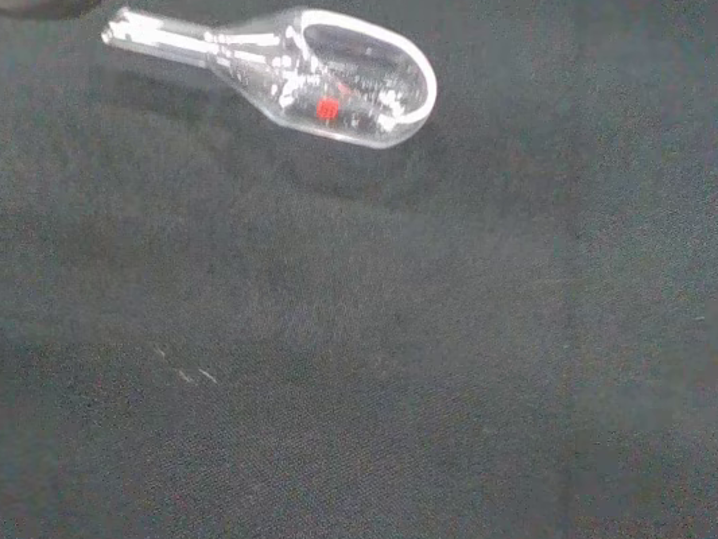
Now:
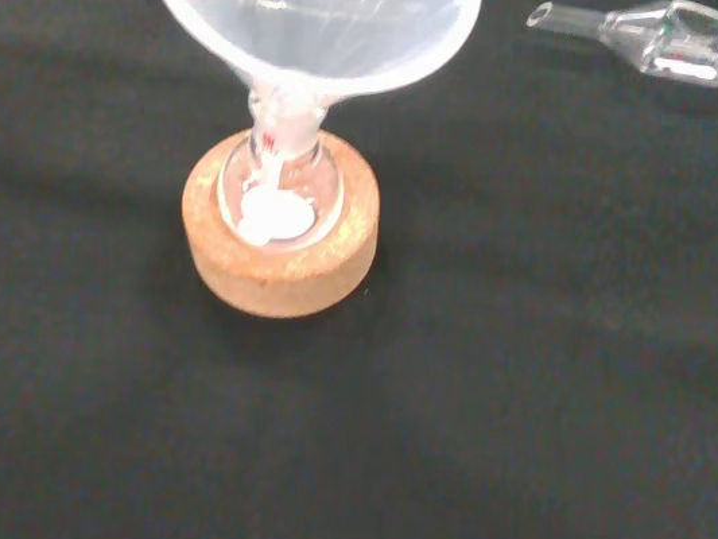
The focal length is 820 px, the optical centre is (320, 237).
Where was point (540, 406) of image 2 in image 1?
out of view
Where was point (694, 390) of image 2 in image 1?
out of view
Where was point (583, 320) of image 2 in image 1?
out of view
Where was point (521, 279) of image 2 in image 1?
out of view
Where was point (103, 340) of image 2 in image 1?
out of view
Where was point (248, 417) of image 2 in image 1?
out of view
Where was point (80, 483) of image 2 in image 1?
out of view
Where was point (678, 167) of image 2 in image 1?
[295, 284]
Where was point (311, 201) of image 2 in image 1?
out of view
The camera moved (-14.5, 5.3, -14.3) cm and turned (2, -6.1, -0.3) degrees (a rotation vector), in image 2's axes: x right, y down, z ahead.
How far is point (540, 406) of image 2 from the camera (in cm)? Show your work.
Same point in image 1: out of view, so can't triangulate
Estimated depth ≈ 31.2 cm
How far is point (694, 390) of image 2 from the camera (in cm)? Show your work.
Same point in image 1: out of view, so can't triangulate
Estimated depth ≈ 31.6 cm
